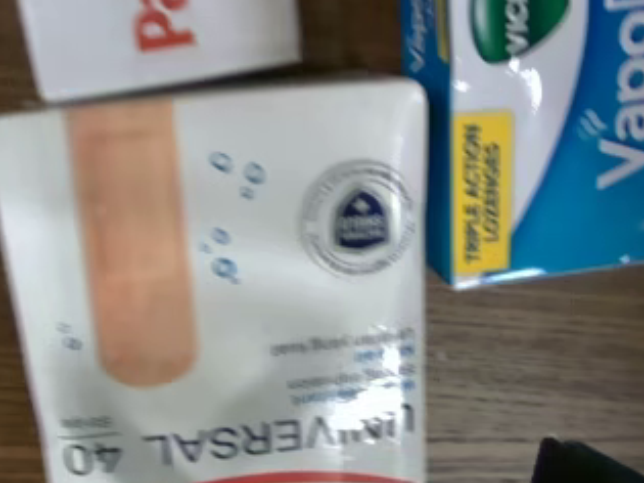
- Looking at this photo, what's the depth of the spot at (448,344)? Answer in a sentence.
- Along the camera's viewing axis, the spot at (448,344) is 181 mm out.
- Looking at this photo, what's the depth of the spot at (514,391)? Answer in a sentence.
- Along the camera's viewing axis, the spot at (514,391) is 189 mm out.
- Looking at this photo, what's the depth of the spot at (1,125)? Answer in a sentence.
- Along the camera's viewing axis, the spot at (1,125) is 110 mm out.
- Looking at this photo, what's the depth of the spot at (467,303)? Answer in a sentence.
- Along the camera's viewing axis, the spot at (467,303) is 179 mm out.
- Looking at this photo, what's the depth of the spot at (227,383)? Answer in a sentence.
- Along the camera's viewing axis, the spot at (227,383) is 132 mm out.
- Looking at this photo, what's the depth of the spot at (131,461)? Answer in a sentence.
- Along the camera's viewing axis, the spot at (131,461) is 132 mm out.
